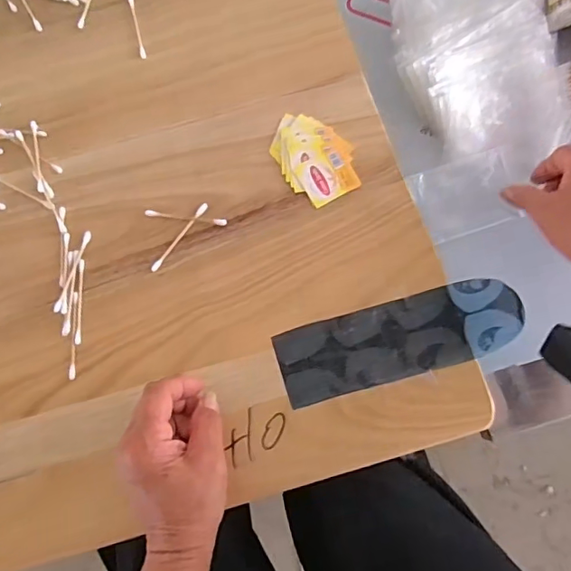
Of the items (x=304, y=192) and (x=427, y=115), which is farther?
(x=427, y=115)

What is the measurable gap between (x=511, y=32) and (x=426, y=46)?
0.07 metres

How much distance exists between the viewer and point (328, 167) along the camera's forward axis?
1.458ft

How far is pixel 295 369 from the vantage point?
0.41m

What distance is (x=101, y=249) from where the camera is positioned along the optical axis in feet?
1.46

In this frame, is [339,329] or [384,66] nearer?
[339,329]

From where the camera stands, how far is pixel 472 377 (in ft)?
1.31

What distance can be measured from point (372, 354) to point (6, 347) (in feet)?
0.96

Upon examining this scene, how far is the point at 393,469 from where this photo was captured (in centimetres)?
42.3

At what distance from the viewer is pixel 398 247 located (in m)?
0.43

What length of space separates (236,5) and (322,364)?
1.129 feet

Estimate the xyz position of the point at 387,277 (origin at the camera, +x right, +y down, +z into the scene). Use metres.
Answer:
(0.081, -0.006, 0.421)

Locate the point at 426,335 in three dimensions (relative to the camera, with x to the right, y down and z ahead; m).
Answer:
(0.110, 0.039, 0.410)

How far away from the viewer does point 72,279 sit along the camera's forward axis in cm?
43.6

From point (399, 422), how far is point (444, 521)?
90 mm

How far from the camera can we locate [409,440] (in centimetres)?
38.9

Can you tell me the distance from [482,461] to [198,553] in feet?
2.19

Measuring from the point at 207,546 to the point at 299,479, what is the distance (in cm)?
8.2

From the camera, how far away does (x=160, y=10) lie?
49.7 centimetres

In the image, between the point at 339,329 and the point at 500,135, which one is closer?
the point at 339,329

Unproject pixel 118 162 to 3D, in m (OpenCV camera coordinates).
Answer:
(-0.148, -0.110, 0.467)
